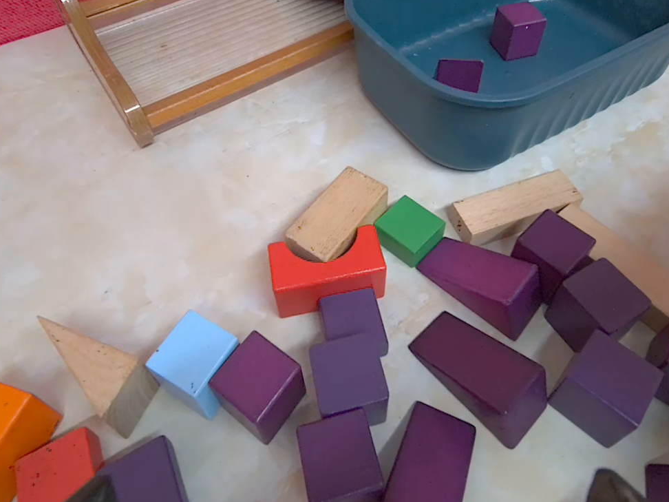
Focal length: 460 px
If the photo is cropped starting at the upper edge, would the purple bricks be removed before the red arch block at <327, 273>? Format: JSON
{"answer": "no"}
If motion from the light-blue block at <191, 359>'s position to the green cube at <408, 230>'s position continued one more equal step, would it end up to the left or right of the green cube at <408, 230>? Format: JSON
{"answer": "right"}
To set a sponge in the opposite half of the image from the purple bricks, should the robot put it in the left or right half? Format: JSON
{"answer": "left"}
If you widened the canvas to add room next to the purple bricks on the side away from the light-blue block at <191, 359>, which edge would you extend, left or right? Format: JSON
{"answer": "right"}
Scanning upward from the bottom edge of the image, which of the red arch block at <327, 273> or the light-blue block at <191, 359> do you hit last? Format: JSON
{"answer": "the red arch block"}
